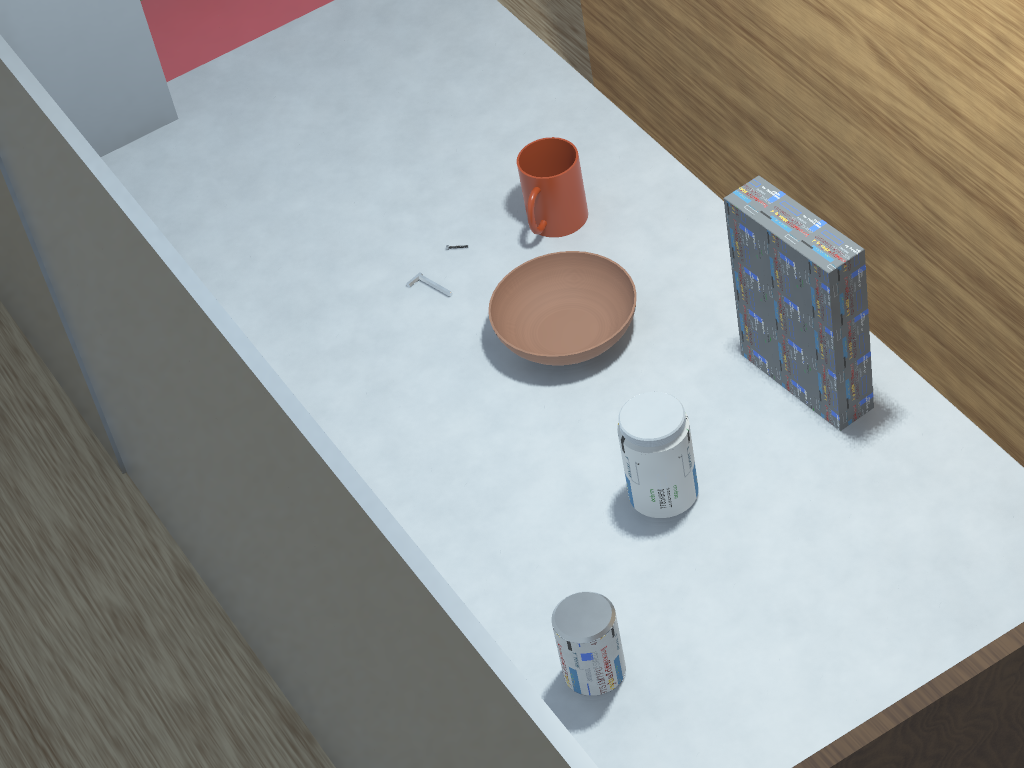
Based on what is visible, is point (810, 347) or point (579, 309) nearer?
point (810, 347)

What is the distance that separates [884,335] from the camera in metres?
3.67

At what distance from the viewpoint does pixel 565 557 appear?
2.93 m

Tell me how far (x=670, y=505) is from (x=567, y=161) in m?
0.62

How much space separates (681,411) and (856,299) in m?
0.25

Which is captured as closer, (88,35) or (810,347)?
(810,347)

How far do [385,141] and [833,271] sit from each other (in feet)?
3.10

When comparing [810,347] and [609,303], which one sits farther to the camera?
[609,303]

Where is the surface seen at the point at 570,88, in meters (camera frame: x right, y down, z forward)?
(0.087, -0.440, 3.549)

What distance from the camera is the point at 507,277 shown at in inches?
126.23

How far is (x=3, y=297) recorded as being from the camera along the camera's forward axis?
4.29m

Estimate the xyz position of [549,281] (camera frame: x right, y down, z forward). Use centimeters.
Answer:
(5.1, -13.9, 323.4)

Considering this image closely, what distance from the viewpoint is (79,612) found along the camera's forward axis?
381.4 centimetres

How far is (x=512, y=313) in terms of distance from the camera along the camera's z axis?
3207 millimetres

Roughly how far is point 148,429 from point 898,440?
1.16 meters

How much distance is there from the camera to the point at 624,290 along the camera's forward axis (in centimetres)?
318.6

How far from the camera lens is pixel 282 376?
3.22 meters

